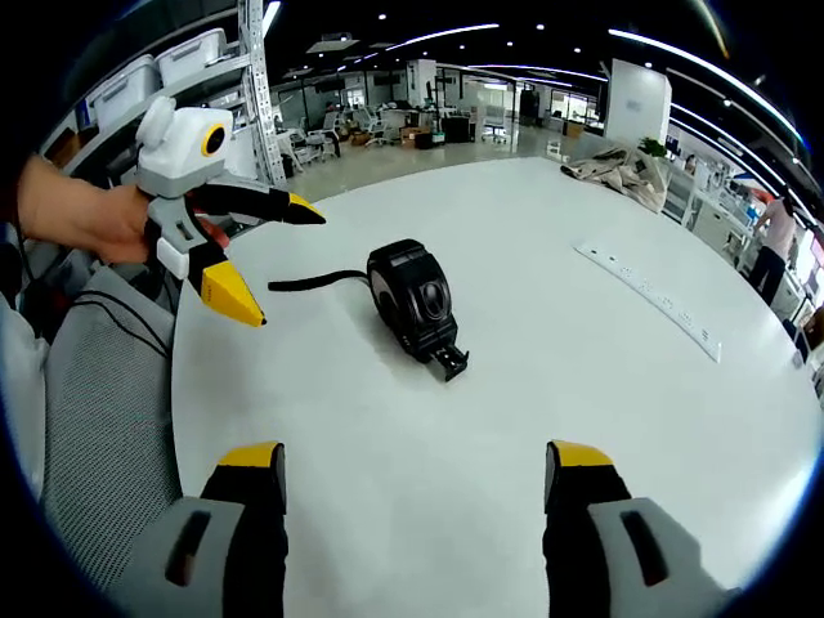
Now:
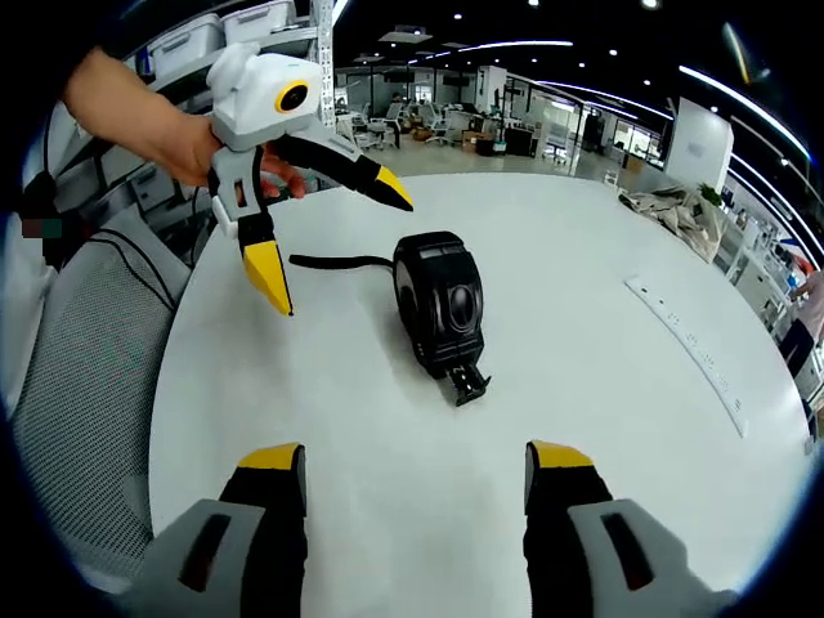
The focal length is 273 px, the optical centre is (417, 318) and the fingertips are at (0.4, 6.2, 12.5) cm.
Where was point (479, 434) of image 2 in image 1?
[470, 401]
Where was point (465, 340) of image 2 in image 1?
[441, 325]
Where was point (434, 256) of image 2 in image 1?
[403, 263]
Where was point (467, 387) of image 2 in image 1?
[452, 364]
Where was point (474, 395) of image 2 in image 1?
[459, 370]
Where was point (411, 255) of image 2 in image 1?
[384, 265]
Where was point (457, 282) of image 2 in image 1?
[426, 280]
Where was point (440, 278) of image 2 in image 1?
[412, 279]
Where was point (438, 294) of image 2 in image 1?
[412, 292]
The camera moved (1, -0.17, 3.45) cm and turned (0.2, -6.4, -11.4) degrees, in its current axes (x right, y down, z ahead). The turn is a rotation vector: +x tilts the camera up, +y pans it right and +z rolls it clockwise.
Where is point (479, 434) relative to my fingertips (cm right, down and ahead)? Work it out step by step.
Match in image 1: (470, 401)
Lens distortion: too large to triangulate
Depth ≈ 17.0 cm
Right of the camera ≈ 4.3 cm
Down from the camera ≈ 7.9 cm
From the fingertips = (right, down, depth) − fingertips = (4.3, 7.9, 17.0) − (0.4, 6.2, 12.5) = (3.9, 1.7, 4.5) cm
Would the fingertips close on that exact spot? no
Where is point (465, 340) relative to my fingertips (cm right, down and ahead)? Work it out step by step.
Match in image 1: (441, 325)
Lens distortion: small
Corrected for the turn = (441, 325) rotated by (-0.2, 6.4, 11.4) degrees = (470, 334)
Shift in y = 334 − 340 = -6 px, too small to triangulate
Depth ≈ 17.8 cm
Right of the camera = (x − centre x) × depth / focal length = (465 − 417) × 17.8 / 273 = 3.1 cm
Down from the camera = (y − centre y) × depth / focal length = (340 − 318) × 17.8 / 273 = 1.4 cm
From the fingertips = (right, down, depth) − fingertips = (3.1, 1.4, 17.8) − (0.4, 6.2, 12.5) = (2.7, -4.8, 5.3) cm
Would the fingertips close on that exact spot? no
